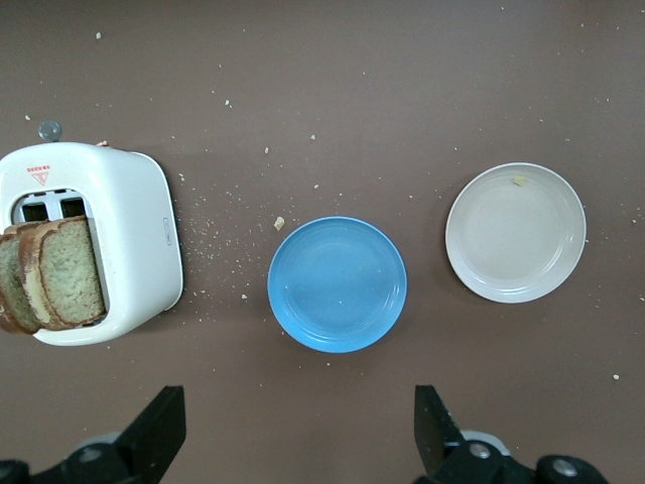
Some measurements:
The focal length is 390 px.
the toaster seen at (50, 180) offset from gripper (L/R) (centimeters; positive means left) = 27.8
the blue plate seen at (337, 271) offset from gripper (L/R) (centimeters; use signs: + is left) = -2.6
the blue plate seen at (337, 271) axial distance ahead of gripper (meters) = 0.405
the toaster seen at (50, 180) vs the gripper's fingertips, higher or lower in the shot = higher
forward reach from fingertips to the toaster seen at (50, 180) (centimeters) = 25.0
